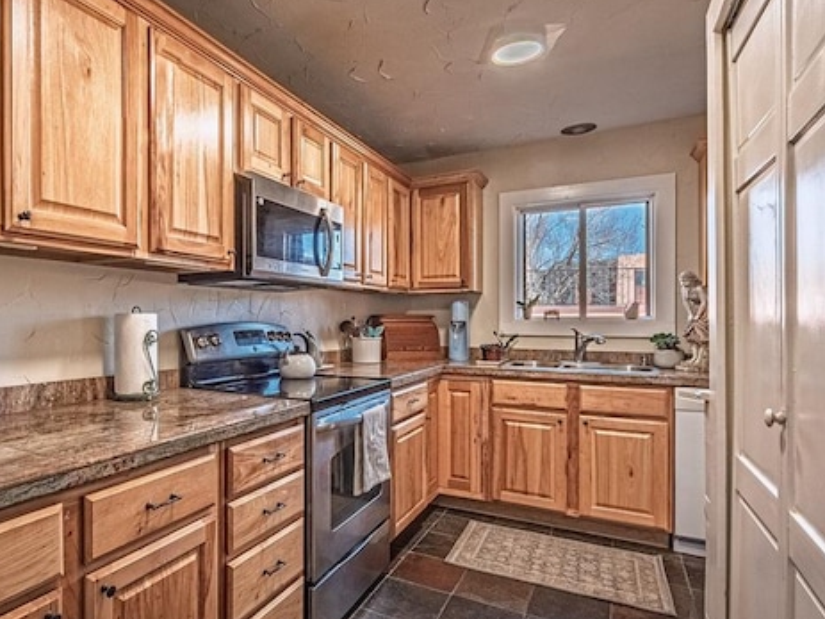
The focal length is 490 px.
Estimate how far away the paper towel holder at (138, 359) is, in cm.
174.4
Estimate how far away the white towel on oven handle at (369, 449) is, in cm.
209.2
